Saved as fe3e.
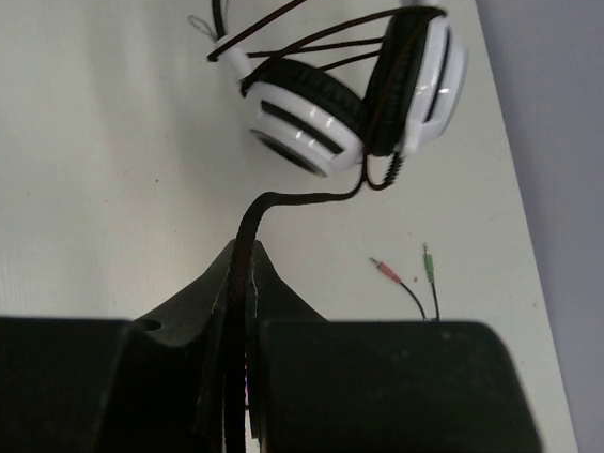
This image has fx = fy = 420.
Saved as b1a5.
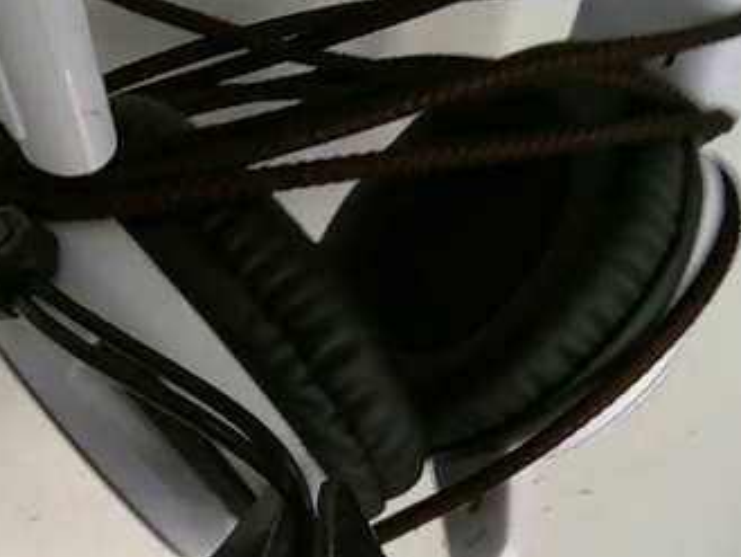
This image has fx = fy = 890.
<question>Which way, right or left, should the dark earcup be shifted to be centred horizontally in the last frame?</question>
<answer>right</answer>
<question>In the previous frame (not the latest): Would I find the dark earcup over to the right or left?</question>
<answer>right</answer>
